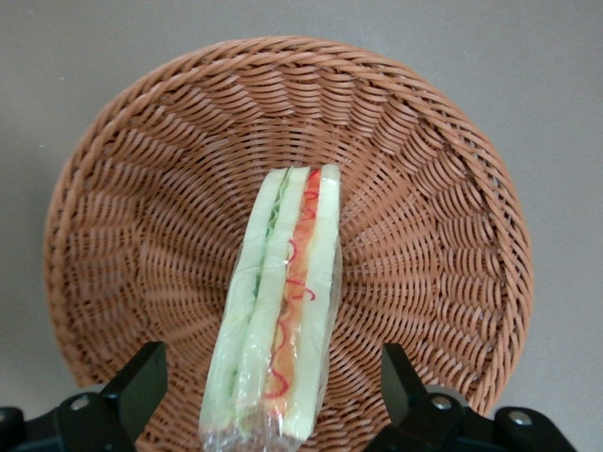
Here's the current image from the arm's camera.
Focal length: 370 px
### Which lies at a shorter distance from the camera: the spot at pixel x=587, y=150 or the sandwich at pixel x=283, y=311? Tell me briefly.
The sandwich at pixel x=283, y=311 is nearer the lens.

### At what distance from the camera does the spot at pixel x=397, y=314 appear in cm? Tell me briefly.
25.6 centimetres from the camera.

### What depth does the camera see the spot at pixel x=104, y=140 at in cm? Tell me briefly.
Somewhere near 20.9 centimetres.

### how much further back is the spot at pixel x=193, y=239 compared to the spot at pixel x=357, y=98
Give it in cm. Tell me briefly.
That's about 4.6 centimetres.

